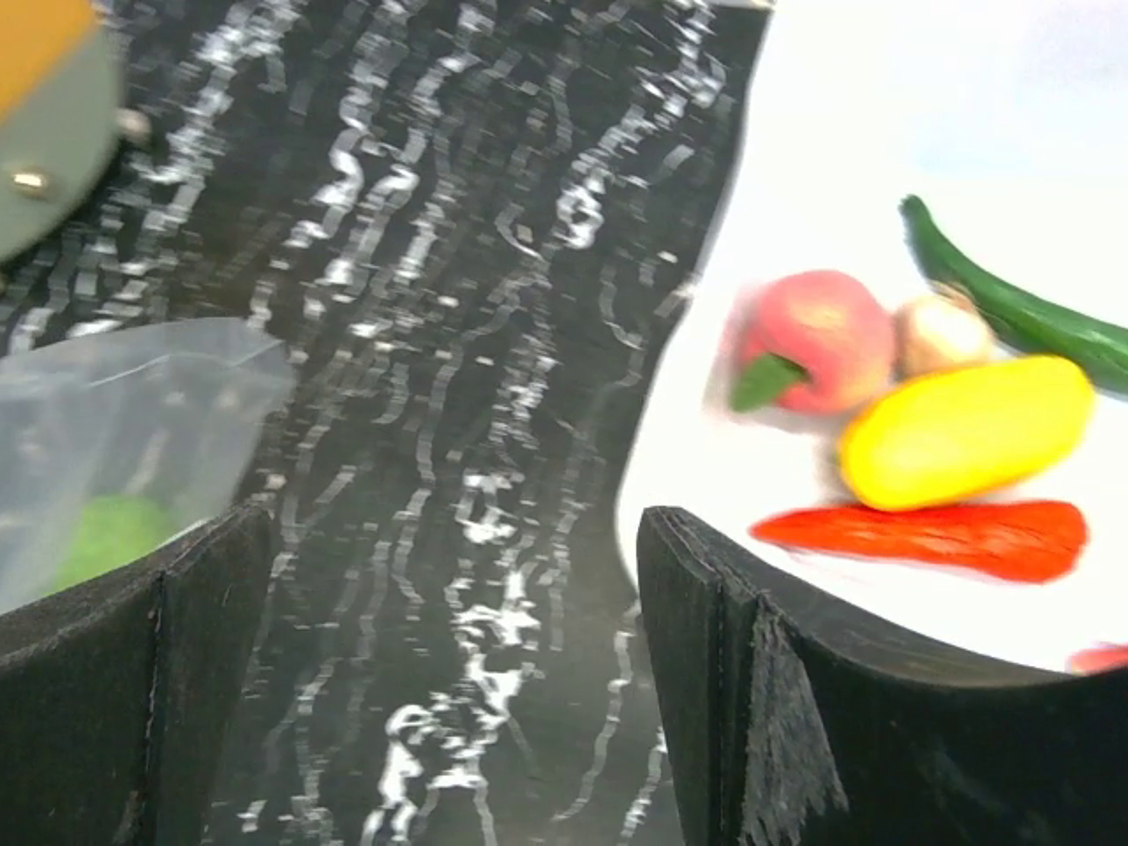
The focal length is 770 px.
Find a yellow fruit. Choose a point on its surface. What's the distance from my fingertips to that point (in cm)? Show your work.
Where the fingertips would meet: pixel (451, 519), depth ≈ 14.9 cm
Yellow fruit: pixel (973, 427), depth ≈ 33.9 cm
Forward = object depth - fingertip depth = 33.9 - 14.9 = 19.0 cm
Right of the fingertips ≈ 22.3 cm
Down from the fingertips ≈ -1.9 cm
Straight-line distance = sqrt(forward^2 + right^2 + down^2) = sqrt(19.0^2 + 22.3^2 + (-1.9)^2) = 29.4 cm
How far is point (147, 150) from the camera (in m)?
0.57
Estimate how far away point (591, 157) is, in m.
0.49
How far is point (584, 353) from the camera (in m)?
0.45
